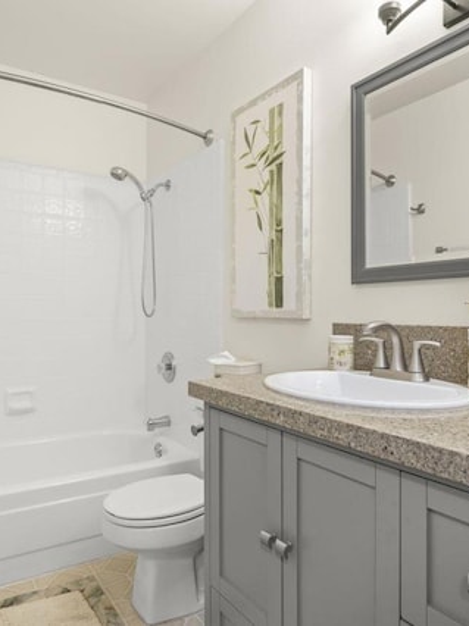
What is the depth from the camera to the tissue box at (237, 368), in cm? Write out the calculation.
Edges: (212, 370), (262, 367)
Actual size parallel to the image plane ≈ 20.7 cm
Size in the image = √((262 − 212)² + (370 − 367)²) = 50 px
Focal length ≈ 450 px
Distance from the camera = focal length × actual size ÷ size in the image = 450 × 20.7 ÷ 50 = 186.3 cm
